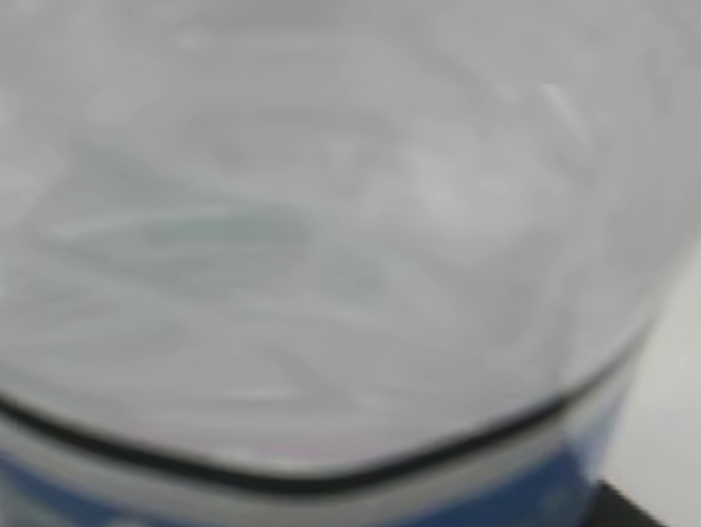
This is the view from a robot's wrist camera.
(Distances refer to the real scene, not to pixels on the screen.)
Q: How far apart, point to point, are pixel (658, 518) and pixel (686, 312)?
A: 8.6 centimeters
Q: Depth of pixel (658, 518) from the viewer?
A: 24.6 centimeters
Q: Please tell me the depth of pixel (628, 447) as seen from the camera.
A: 26.2 centimeters
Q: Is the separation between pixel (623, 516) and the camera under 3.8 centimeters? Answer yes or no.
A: no
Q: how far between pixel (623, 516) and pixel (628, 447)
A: 18.0 centimeters
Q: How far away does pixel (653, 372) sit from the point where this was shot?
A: 28.6 centimeters
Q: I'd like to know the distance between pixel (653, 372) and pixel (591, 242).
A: 4.2 centimeters
